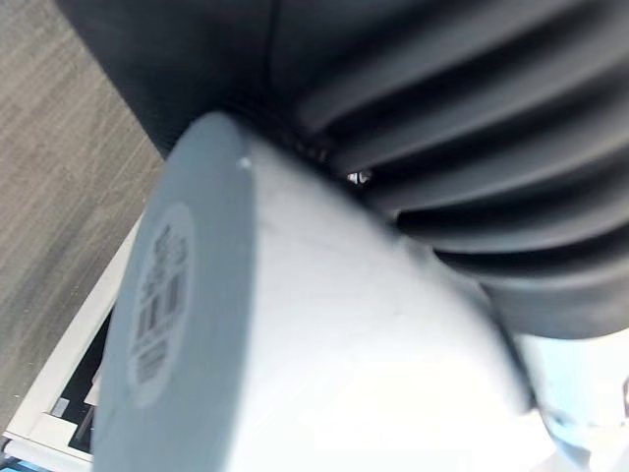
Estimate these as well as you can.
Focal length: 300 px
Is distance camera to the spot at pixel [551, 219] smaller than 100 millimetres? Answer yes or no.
yes
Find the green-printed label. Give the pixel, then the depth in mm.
no green-printed label in view
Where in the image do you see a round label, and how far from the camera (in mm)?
[158, 294], 68 millimetres
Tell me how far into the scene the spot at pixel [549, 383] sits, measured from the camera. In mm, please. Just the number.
74
